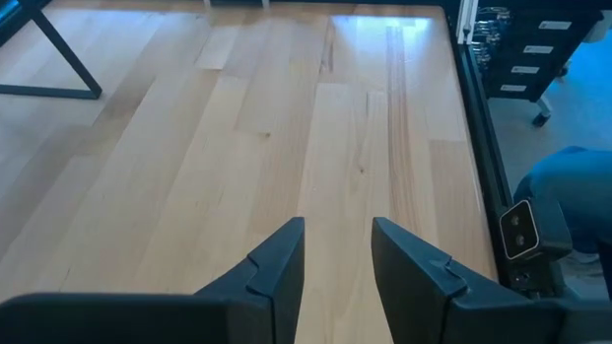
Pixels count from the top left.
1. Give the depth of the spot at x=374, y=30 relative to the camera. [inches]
approximately 20 in
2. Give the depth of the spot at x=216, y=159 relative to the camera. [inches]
approximately 15 in
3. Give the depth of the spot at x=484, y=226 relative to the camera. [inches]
approximately 12 in
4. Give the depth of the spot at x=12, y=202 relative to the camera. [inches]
approximately 14 in
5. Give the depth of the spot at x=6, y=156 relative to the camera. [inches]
approximately 15 in
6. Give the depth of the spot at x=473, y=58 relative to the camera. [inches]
approximately 18 in
